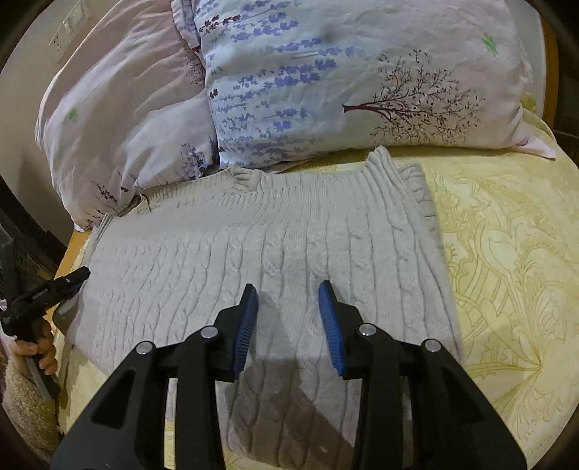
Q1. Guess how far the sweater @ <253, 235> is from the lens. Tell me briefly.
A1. Looks like 0.156 m.

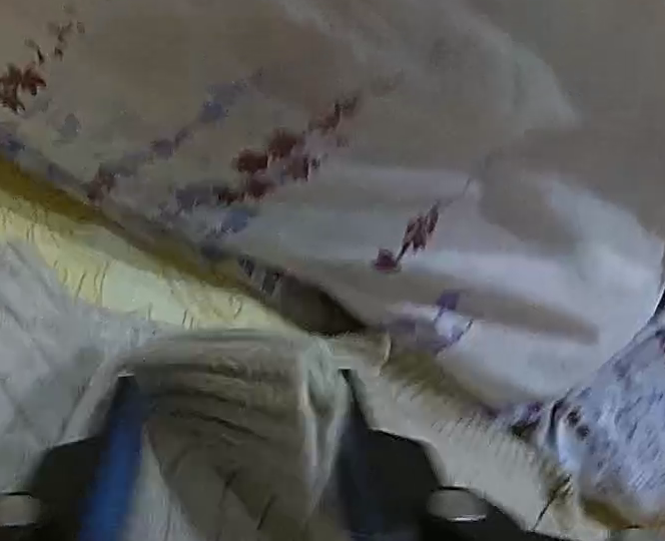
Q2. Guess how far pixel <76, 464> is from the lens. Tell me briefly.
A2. Looks like 0.084 m.

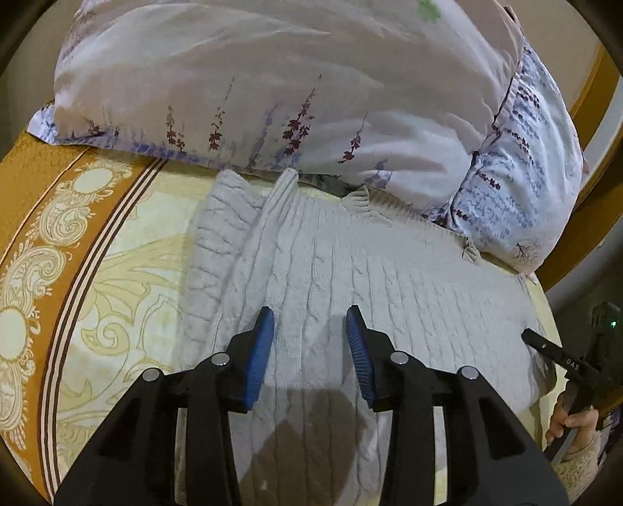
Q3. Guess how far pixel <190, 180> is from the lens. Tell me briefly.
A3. Looks like 0.176 m.

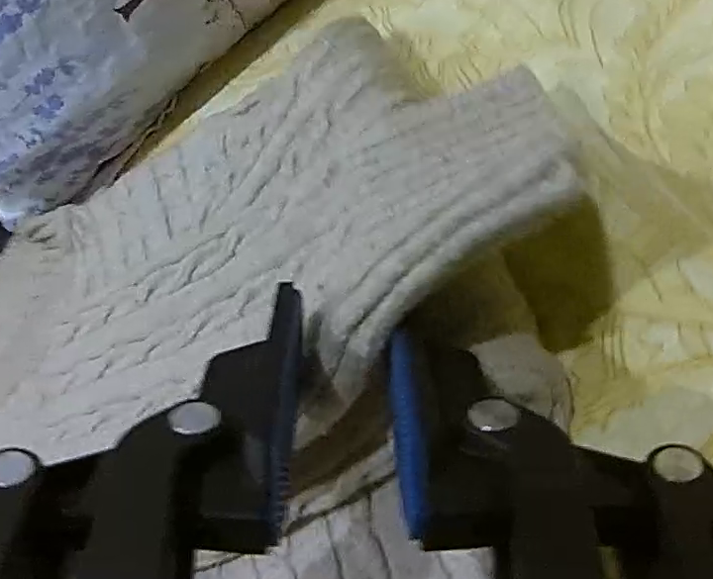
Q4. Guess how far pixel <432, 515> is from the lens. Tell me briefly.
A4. Looks like 0.072 m.

